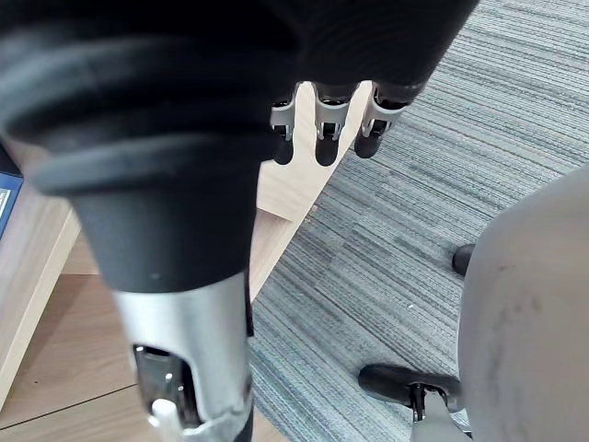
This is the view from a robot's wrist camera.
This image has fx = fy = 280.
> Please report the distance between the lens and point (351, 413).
Depth: 57.3cm.
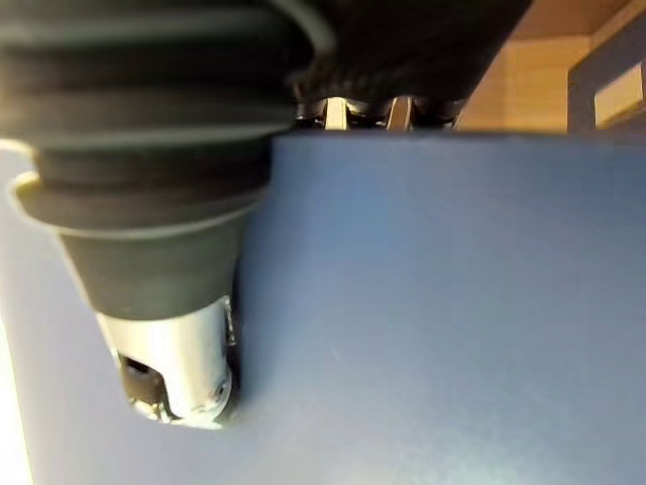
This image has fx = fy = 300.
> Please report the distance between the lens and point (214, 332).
Depth: 8.1cm.
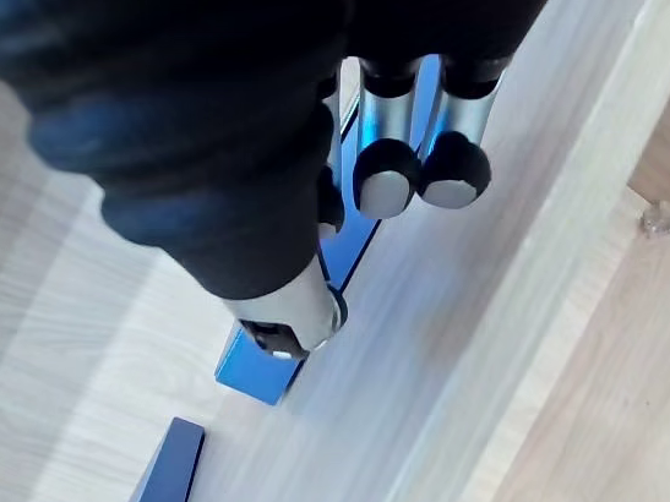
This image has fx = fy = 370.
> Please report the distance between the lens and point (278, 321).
Depth: 9.1cm.
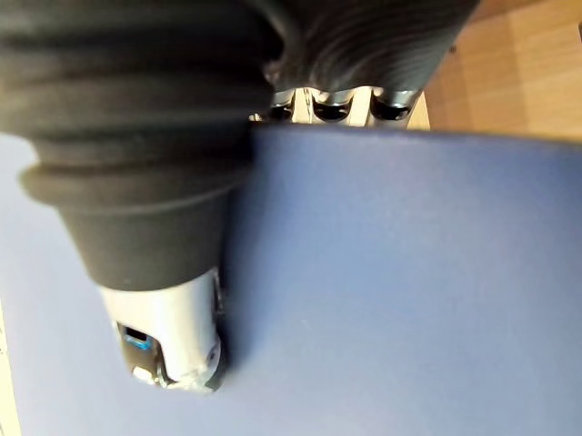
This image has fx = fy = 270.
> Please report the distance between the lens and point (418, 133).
Depth: 8.3cm.
